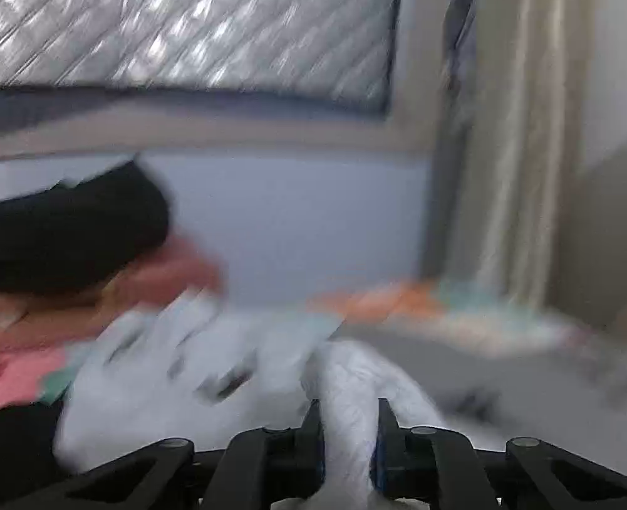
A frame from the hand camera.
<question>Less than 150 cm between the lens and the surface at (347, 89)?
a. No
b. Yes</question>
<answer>b. Yes</answer>
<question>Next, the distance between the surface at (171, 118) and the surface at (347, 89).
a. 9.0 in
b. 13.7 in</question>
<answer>b. 13.7 in</answer>
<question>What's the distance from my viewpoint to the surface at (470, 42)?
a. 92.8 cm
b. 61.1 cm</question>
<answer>a. 92.8 cm</answer>
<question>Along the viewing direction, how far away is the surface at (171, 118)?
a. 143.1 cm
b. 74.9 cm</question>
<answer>b. 74.9 cm</answer>
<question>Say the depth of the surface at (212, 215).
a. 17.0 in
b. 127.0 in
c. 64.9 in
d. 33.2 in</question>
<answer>d. 33.2 in</answer>
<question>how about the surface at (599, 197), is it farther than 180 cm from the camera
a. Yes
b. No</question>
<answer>b. No</answer>
